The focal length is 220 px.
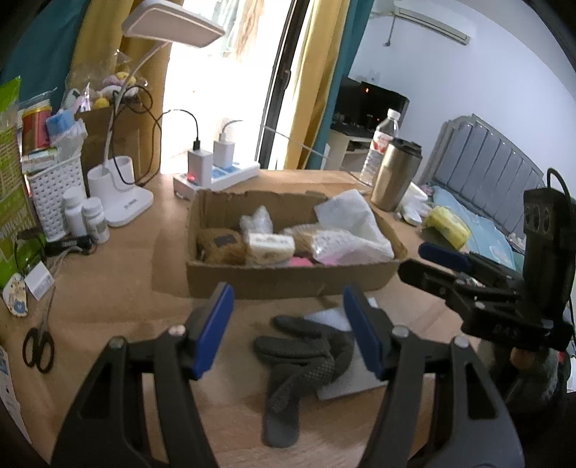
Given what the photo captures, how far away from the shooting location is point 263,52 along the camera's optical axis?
1.218 meters

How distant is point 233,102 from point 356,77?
1.177 m

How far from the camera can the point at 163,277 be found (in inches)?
9.01

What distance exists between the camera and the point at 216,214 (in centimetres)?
28.7

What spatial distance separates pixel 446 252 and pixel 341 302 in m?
0.141

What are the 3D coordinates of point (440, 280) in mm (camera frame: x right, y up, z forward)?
(105, -32, 121)

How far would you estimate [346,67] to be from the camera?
1.281 m

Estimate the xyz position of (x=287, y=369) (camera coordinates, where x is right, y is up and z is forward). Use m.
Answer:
(0.001, -0.118, 0.165)

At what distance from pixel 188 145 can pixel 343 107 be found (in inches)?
55.03

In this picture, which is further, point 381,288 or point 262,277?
point 381,288

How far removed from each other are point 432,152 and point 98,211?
236.1cm

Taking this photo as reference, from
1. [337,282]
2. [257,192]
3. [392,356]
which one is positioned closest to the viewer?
[392,356]

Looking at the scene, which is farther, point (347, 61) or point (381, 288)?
point (347, 61)

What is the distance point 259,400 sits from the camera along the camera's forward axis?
0.500 ft

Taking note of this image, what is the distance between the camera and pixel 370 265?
22.5cm

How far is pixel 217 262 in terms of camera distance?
228mm

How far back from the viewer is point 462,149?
58.60 inches

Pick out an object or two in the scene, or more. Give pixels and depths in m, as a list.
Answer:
- limp dark grey knitted glove (302, 363): 0.171 m
- brown cardboard box (288, 280): 0.216 m
